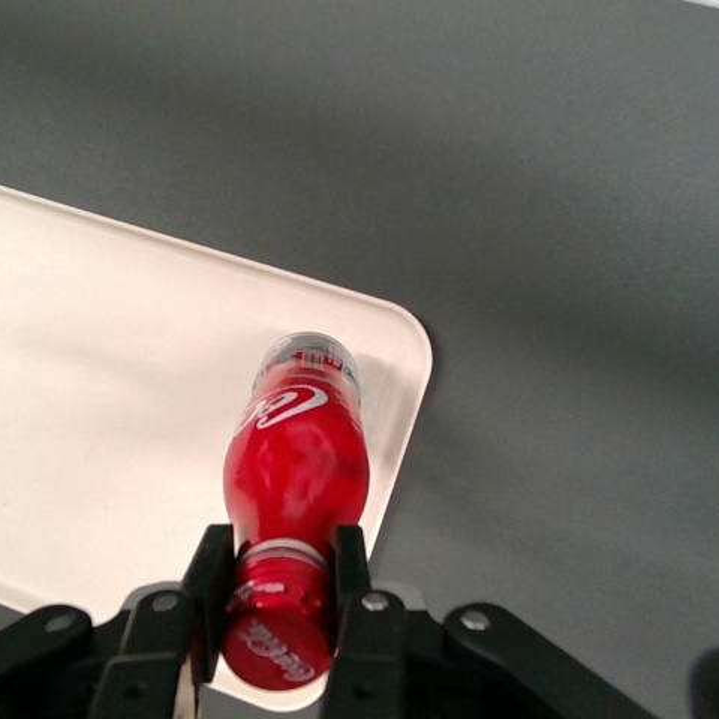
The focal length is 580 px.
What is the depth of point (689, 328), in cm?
33.2
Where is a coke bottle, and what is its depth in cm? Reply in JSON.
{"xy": [294, 456], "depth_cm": 16.9}
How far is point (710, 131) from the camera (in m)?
0.32
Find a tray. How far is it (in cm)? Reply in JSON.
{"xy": [51, 390], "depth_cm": 38.5}
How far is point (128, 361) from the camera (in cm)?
37.6
